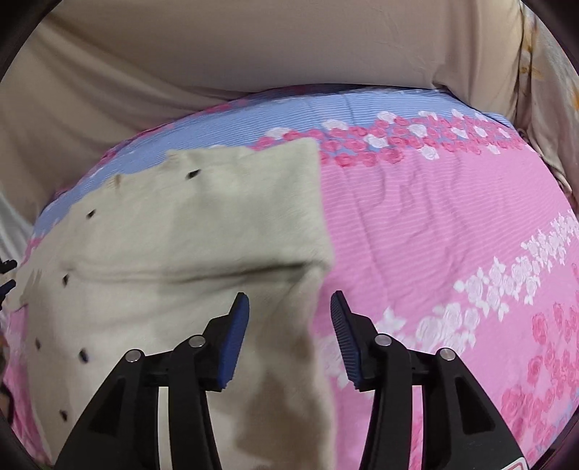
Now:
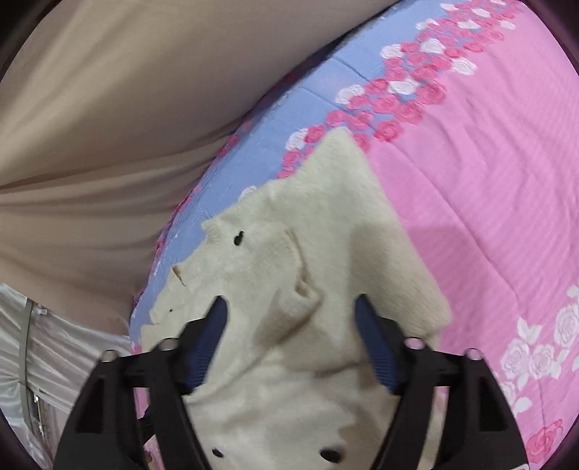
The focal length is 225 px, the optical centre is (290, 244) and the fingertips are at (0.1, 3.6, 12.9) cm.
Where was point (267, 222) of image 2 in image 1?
[223, 171]
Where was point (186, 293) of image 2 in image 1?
[117, 201]
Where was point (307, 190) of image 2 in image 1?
[266, 163]
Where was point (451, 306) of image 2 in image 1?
[337, 278]
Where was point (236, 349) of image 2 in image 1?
[141, 257]
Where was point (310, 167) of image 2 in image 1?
[277, 152]
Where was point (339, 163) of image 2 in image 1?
[299, 158]
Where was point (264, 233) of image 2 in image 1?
[216, 178]
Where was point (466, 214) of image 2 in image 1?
[370, 229]
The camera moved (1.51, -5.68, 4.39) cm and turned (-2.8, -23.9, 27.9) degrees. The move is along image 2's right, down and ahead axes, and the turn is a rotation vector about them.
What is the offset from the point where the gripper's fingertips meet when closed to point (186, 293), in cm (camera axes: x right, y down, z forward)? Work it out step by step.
Match in image 1: (117, 201)
Lens distortion: too large to triangulate
Estimated depth ≈ 30.5 cm
Right of the camera ≈ -15.6 cm
Down from the camera ≈ 7.3 cm
From the fingertips = (right, down, depth) - fingertips = (-15.6, 7.3, 30.5) - (0.1, 3.6, 12.9) = (-15.7, 3.7, 17.6) cm
Is that point where the fingertips would close? no
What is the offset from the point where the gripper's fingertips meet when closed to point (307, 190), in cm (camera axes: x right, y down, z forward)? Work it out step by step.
Match in image 1: (266, 163)
Lens distortion: too large to triangulate
Estimated depth ≈ 18.2 cm
Right of the camera ≈ 1.3 cm
Down from the camera ≈ -4.5 cm
From the fingertips = (right, down, depth) - fingertips = (1.3, -4.5, 18.2) - (0.1, 3.6, 12.9) = (1.2, -8.1, 5.3) cm
Is that point where the fingertips would close? no
